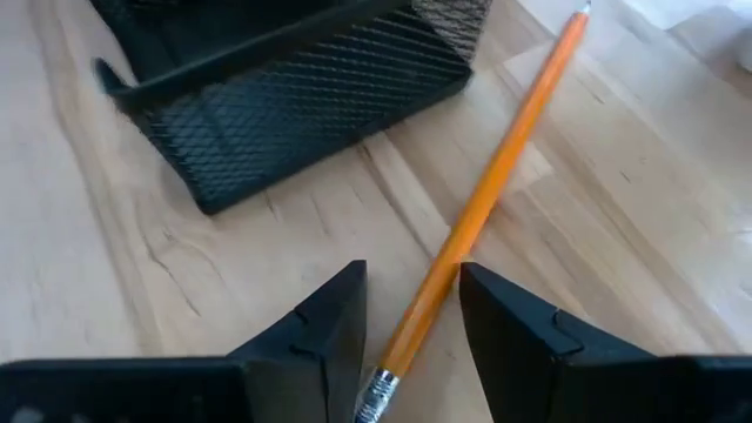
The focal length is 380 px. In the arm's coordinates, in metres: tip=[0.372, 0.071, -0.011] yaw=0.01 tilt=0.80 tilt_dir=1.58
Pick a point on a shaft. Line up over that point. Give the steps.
Shaft: pixel (441, 288)
Going straight down, the gripper lands at: (418, 279)
Offset right in the picture ≈ 0.006 m
Offset up in the picture ≈ -0.003 m
Picture right, in the arm's axes = (cos(yaw), sin(yaw)) = (cos(0.01), sin(0.01)) = (1.000, 0.010)
Picture up, in the arm's axes = (-sin(yaw), cos(yaw)) = (-0.010, 1.000)
Move = offset right × picture right + offset up × picture up = 0.006 × (1.000, 0.010) + (-0.003) × (-0.010, 1.000) = (0.006, -0.003) m
Goal = tip + move = (0.372, 0.071) + (0.006, -0.003) = (0.378, 0.068) m
Distance to move = √(0.006² + (-0.003)²) = 0.007 m
Lined up to begin with (within 0.02 m)? 0.007 < 0.02, so yes
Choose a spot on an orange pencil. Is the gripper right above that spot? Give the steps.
Orange pencil: pixel (494, 189)
Going straight down, the gripper lands at: (418, 279)
Offset right in the picture ≈ 0.025 m
Offset up in the picture ≈ 0.029 m
Picture right, in the arm's axes = (cos(yaw), sin(yaw)) = (cos(0.01), sin(0.01)) = (1.000, 0.010)
Picture up, in the arm's axes = (-sin(yaw), cos(yaw)) = (-0.010, 1.000)
Move = offset right × picture right + offset up × picture up = 0.025 × (1.000, 0.010) + 0.029 × (-0.010, 1.000) = (0.025, 0.029) m
Goal = tip + move = (0.372, 0.071) + (0.025, 0.029) = (0.397, 0.100) m
Distance to move = √(0.025² + 0.029²) = 0.038 m
Lined up (within 0.02 m)? 0.038 ≥ 0.02, so no
